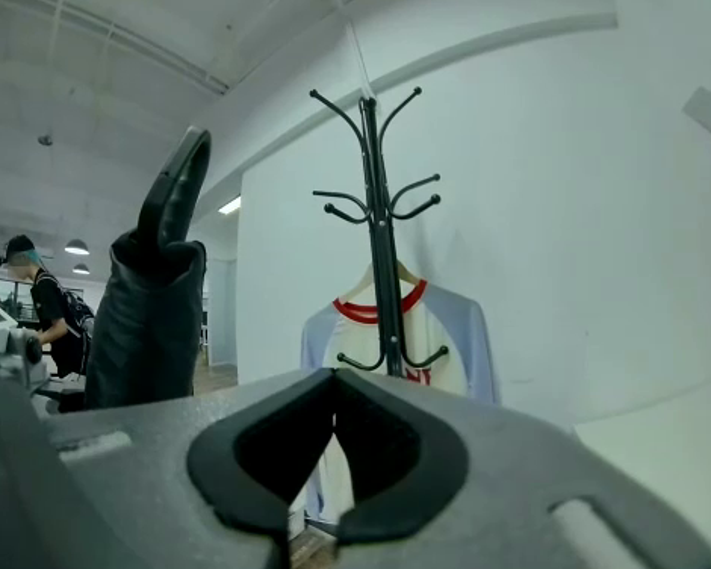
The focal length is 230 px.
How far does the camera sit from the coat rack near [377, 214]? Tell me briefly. The depth is 0.51 m.
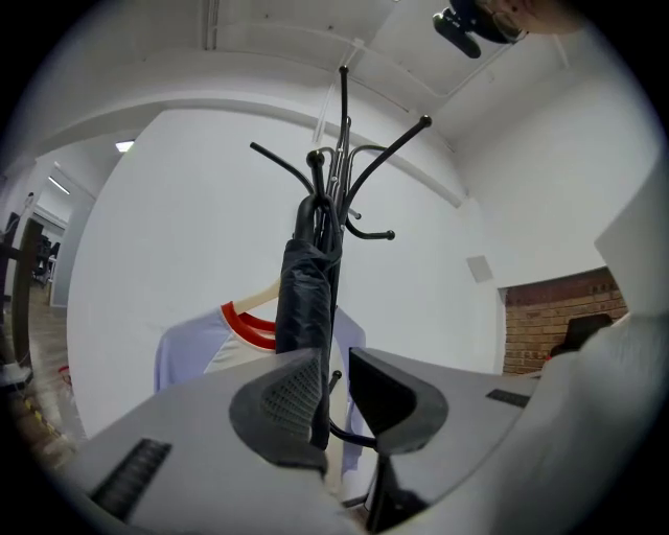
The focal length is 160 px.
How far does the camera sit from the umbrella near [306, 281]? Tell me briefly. The depth is 0.18 m.
